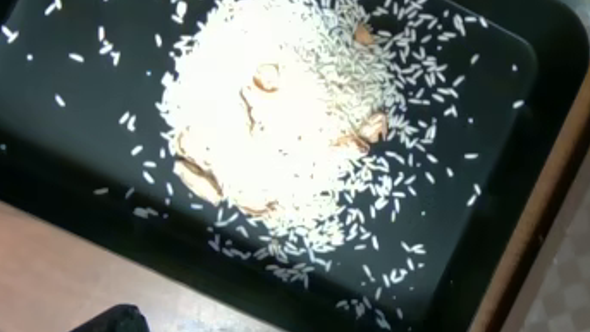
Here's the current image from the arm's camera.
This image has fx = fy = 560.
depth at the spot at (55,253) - 29.6 cm
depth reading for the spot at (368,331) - 28.2 cm
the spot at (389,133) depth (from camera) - 28.2 cm
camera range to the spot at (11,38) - 29.2 cm
